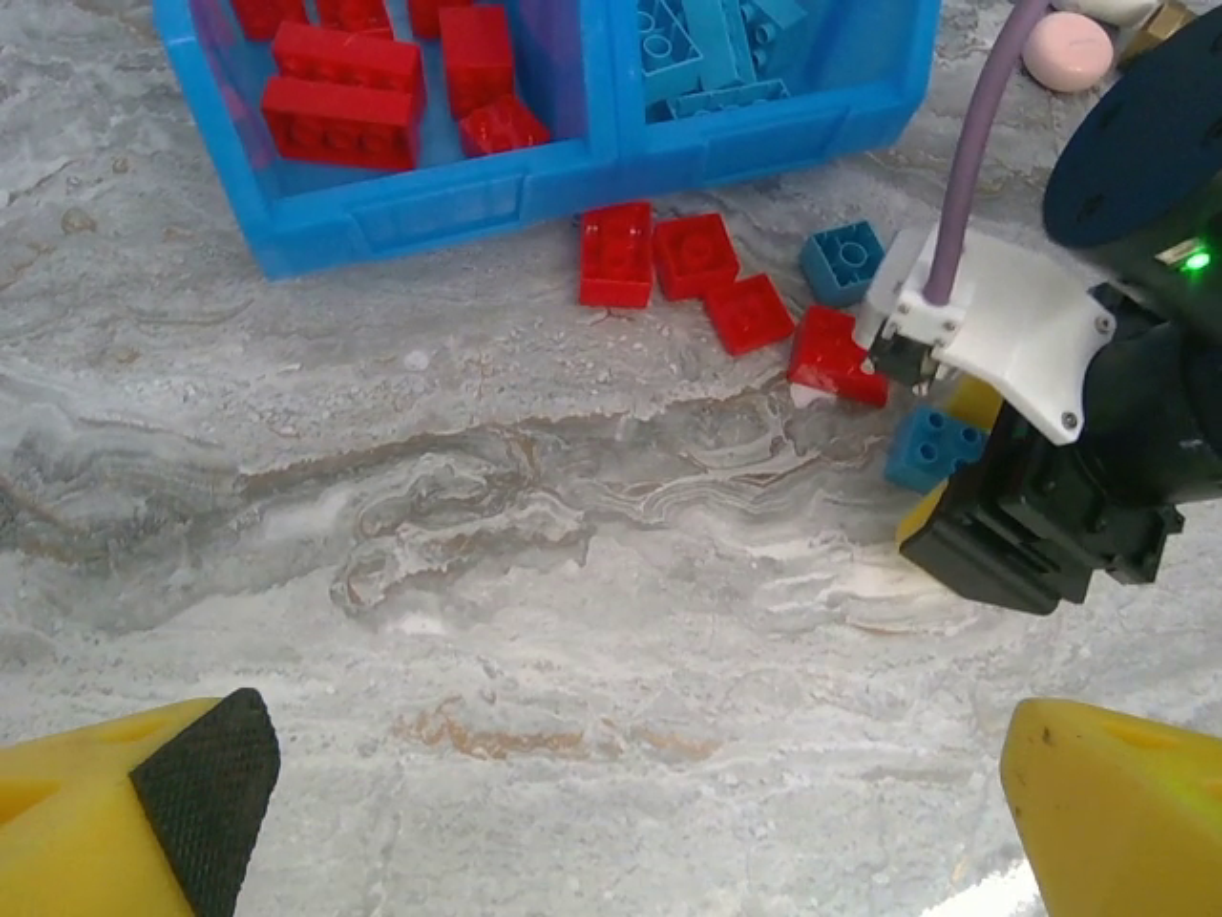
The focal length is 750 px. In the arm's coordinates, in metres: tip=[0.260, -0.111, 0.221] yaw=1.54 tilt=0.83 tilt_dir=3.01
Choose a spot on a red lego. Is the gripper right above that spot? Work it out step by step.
Red lego: pixel (617, 253)
Spot straight below the gripper: (571, 751)
Offset right in the image ≈ 0.015 m
Offset up in the image ≈ 0.209 m
Image right, in the arm's axes = (cos(yaw), sin(yaw)) = (cos(1.54), sin(1.54)) = (0.031, 1.000)
Image up, in the arm's axes = (-sin(yaw), cos(yaw)) = (-1.000, 0.031)
Move = offset right · image right + offset up · image up = 0.015 · (0.031, 1.000) + 0.209 · (-1.000, 0.031) = (-0.209, 0.021) m
New position = tip + move = (0.260, -0.111) + (-0.209, 0.021) = (0.051, -0.090) m
Length of the move = √((-0.209)² + 0.021²) = 0.210 m
Lined up (within 0.02 m)? 0.210 ≥ 0.02, so no
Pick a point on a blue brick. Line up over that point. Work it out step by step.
Blue brick: pixel (930, 447)
Spot straight below the gripper: (571, 751)
Offset right in the image ≈ 0.152 m
Offset up in the image ≈ 0.123 m
Image right, in the arm's axes = (cos(yaw), sin(yaw)) = (cos(1.54), sin(1.54)) = (0.031, 1.000)
Image up, in the arm's axes = (-sin(yaw), cos(yaw)) = (-1.000, 0.031)
Move = offset right · image right + offset up · image up = 0.152 · (0.031, 1.000) + 0.123 · (-1.000, 0.031) = (-0.118, 0.156) m
New position = tip + move = (0.260, -0.111) + (-0.118, 0.156) = (0.142, 0.045) m
Length of the move = √((-0.118)² + 0.156²) = 0.196 m
Lined up already (within 0.02 m)? 0.196 ≥ 0.02, so no
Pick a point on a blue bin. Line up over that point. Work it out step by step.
Blue bin: pixel (308, 218)
Spot straight below the gripper: (571, 751)
Offset right in the image ≈ -0.108 m
Offset up in the image ≈ 0.191 m
Image right, in the arm's axes = (cos(yaw), sin(yaw)) = (cos(1.54), sin(1.54)) = (0.031, 1.000)
Image up, in the arm's axes = (-sin(yaw), cos(yaw)) = (-1.000, 0.031)
Move = offset right · image right + offset up · image up = -0.108 · (0.031, 1.000) + 0.191 · (-1.000, 0.031) = (-0.194, -0.102) m
New position = tip + move = (0.260, -0.111) + (-0.194, -0.102) = (0.066, -0.213) m
Length of the move = √((-0.194)² + (-0.102)²) = 0.219 m
Lined up already (within 0.02 m)? 0.219 ≥ 0.02, so no
